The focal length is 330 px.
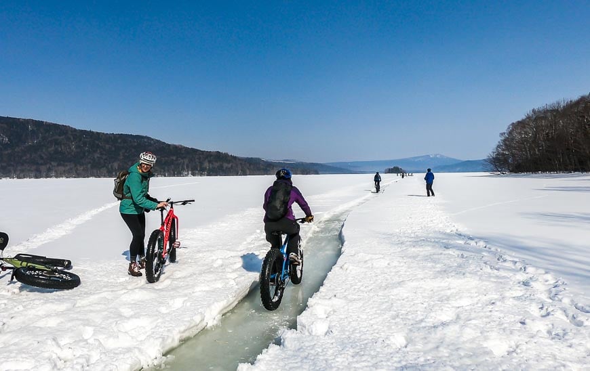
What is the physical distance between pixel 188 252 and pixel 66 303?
320 centimetres

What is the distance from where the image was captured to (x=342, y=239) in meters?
9.20

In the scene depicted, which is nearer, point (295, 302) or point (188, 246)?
point (295, 302)

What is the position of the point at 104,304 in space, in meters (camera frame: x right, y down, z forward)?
(-2.44, 1.54, 4.27)

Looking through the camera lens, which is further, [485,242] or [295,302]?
[485,242]

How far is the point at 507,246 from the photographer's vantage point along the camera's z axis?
6.96m

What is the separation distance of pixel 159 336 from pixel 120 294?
154 cm

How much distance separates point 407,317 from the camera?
149 inches

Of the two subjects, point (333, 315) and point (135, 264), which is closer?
point (333, 315)

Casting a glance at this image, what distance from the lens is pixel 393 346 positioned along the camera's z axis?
3.16 metres

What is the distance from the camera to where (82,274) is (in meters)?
5.65

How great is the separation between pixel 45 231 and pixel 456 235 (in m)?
11.8

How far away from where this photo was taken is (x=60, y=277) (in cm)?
473

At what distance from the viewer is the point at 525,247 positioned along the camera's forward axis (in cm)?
682

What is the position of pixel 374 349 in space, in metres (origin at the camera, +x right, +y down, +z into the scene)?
(0.74, 1.54, 3.11)

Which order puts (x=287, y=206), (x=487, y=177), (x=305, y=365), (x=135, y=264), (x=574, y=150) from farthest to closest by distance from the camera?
(x=487, y=177) → (x=574, y=150) → (x=135, y=264) → (x=287, y=206) → (x=305, y=365)

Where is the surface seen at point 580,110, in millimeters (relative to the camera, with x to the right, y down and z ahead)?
(49273, -12948, 57469)

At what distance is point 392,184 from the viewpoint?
4531 centimetres

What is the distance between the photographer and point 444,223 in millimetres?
10547

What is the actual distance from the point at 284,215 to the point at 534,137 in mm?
85628

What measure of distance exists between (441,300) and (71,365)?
13.1 feet

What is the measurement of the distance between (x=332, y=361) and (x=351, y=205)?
16159mm

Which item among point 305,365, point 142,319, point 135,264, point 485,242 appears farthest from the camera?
point 485,242
